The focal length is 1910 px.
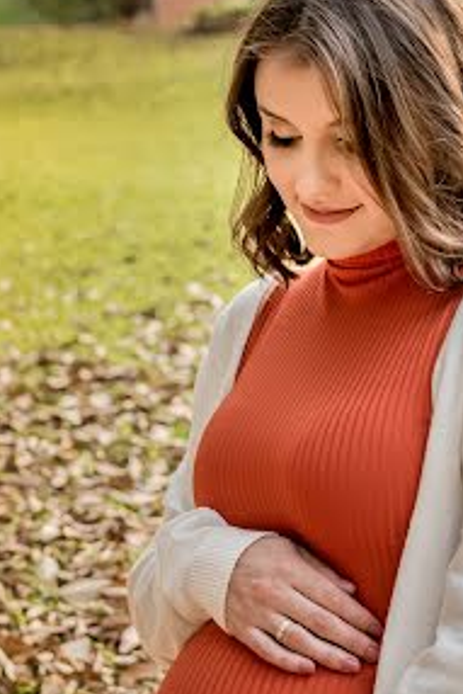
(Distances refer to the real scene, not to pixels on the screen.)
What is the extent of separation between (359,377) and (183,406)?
18.2 feet

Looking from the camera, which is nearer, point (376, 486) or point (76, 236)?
point (376, 486)

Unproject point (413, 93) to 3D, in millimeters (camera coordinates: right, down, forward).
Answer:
(204, -285, 2132)

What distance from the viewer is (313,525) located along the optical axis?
7.21 feet

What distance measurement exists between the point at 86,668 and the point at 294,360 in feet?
9.83

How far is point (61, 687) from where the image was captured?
5.02 metres

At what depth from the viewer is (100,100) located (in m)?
19.5

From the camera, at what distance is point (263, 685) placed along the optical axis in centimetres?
219

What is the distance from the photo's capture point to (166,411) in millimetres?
7653

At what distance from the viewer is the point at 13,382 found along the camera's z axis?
8124mm

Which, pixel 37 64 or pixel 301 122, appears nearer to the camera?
pixel 301 122

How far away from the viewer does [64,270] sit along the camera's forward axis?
34.7ft

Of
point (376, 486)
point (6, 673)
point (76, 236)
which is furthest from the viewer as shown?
point (76, 236)

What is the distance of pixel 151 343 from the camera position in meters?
8.79

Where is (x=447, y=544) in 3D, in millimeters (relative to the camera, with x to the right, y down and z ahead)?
(235, 214, 2086)

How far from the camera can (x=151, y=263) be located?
10.8 metres

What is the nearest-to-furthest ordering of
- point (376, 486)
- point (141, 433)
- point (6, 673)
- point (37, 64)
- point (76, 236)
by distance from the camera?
point (376, 486) → point (6, 673) → point (141, 433) → point (76, 236) → point (37, 64)

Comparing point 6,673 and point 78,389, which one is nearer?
point 6,673

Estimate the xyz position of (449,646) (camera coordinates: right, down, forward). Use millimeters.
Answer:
(228, 312, 2013)

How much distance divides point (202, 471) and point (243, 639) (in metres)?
0.26

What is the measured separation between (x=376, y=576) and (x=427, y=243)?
1.24 ft

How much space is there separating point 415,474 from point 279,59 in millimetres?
501

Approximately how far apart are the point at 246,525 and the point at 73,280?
26.4 feet
